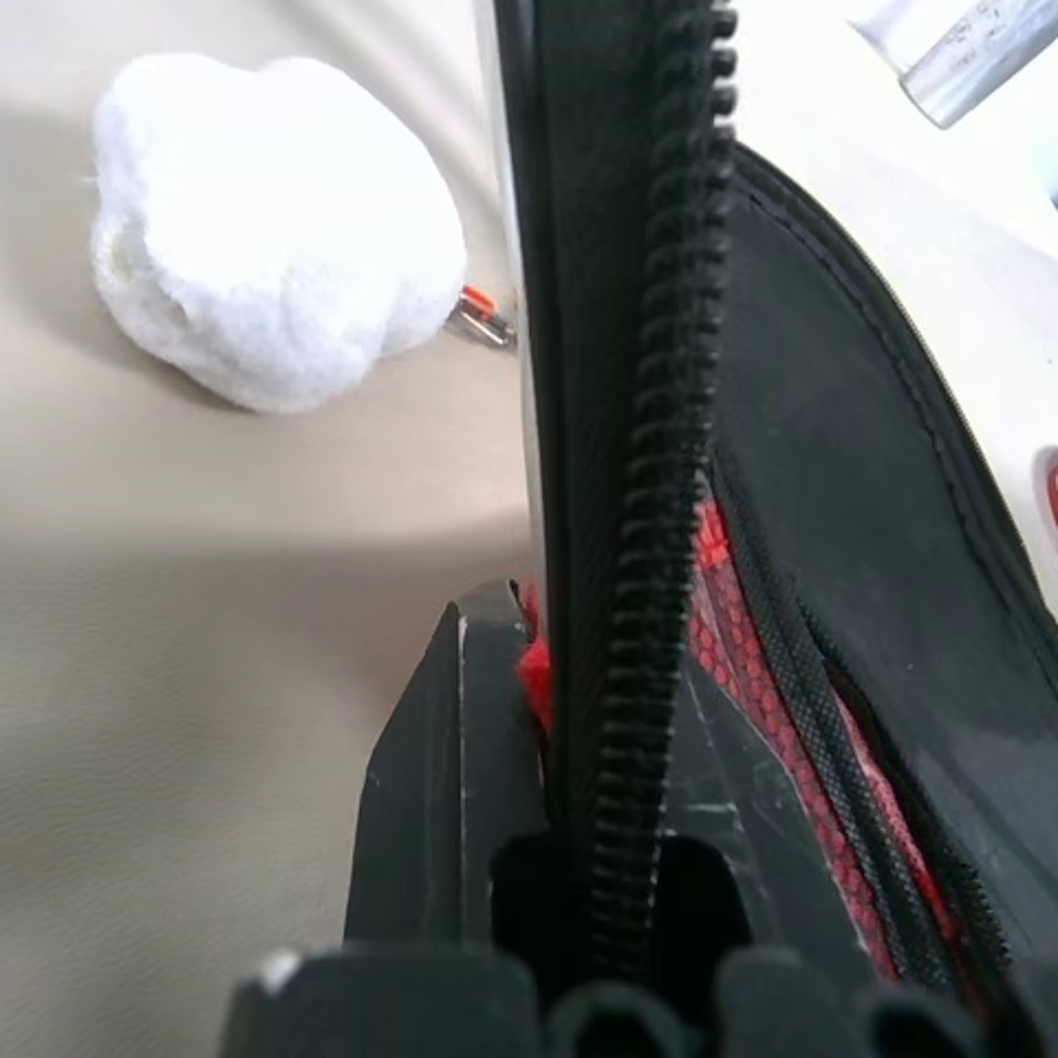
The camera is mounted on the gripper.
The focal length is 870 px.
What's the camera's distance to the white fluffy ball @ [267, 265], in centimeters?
About 14.1 cm.

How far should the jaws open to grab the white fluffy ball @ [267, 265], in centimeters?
About 6.6 cm.

